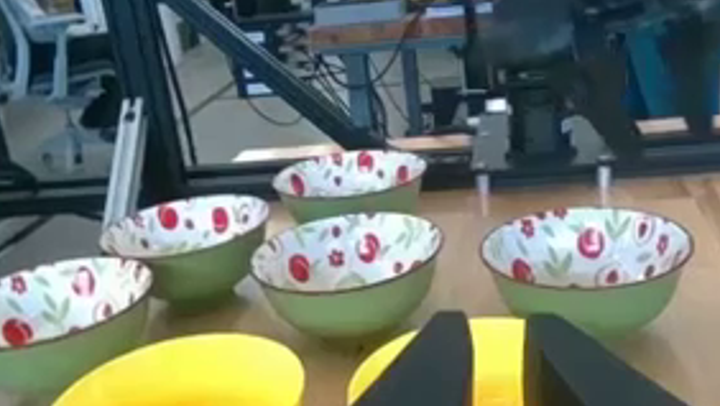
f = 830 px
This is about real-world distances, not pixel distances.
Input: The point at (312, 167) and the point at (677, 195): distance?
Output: ~273 mm
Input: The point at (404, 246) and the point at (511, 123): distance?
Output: ~228 mm
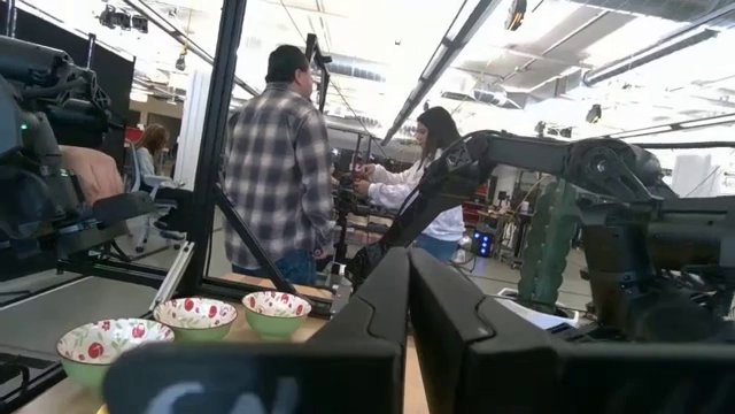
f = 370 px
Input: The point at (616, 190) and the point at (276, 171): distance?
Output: ~860 mm
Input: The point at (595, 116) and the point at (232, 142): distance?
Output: ~4225 mm
